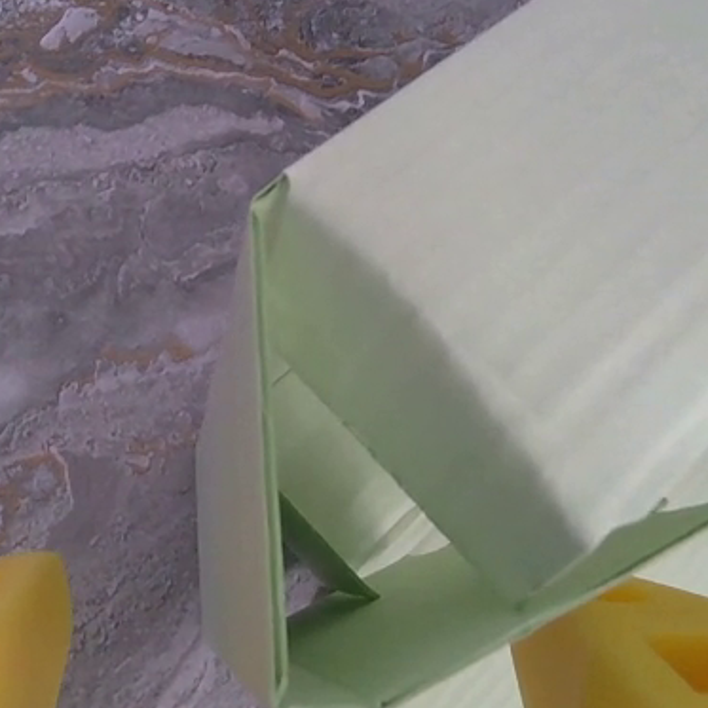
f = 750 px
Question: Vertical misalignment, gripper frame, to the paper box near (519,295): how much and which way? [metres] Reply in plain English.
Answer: To bring the jaws onto the paper box near (519,295) vertically in the wrist view, the gripper should travel 0.046m up.

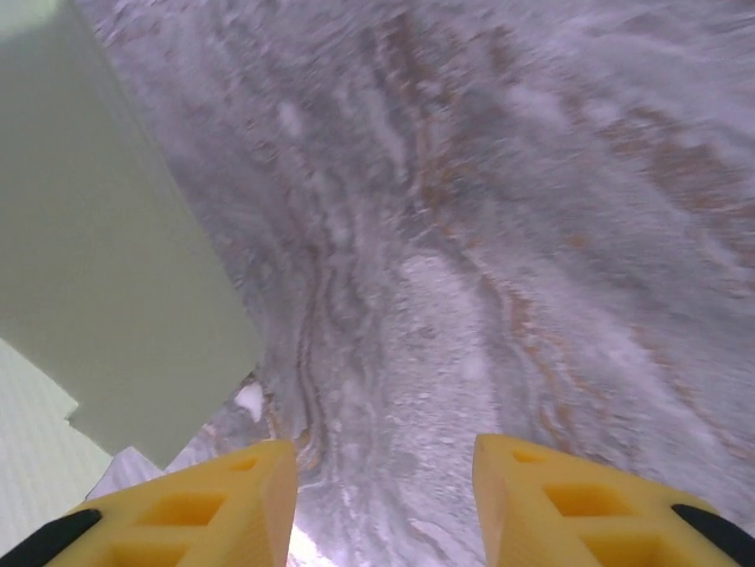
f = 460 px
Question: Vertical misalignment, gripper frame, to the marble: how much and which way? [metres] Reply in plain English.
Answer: To bring the jaws onto the marble vertically in the wrist view, the gripper should travel 0.006m up.

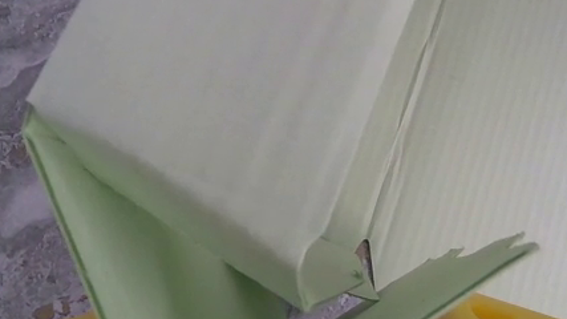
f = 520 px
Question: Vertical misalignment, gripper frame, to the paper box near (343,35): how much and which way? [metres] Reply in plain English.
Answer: To bring the jaws onto the paper box vertically in the wrist view, the gripper should travel 0.054m up.

